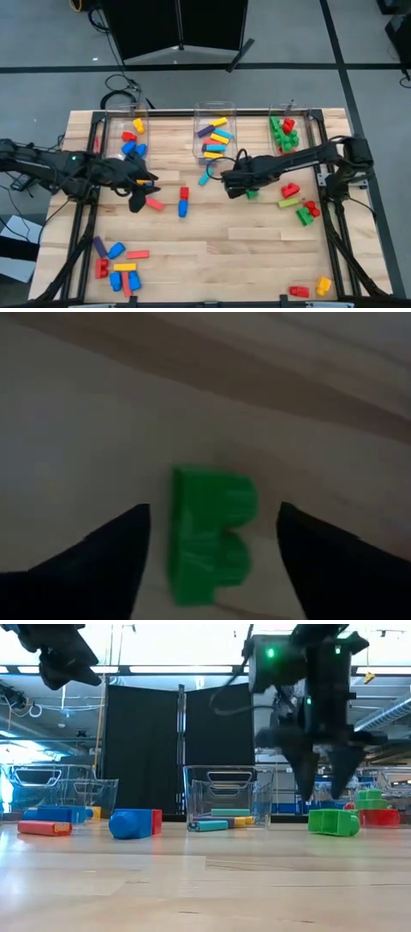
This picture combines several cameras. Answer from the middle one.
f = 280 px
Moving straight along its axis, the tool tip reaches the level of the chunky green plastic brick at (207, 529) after 0.9 cm.
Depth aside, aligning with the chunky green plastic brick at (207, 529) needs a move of 0.3 cm to the left and 1.3 cm down.
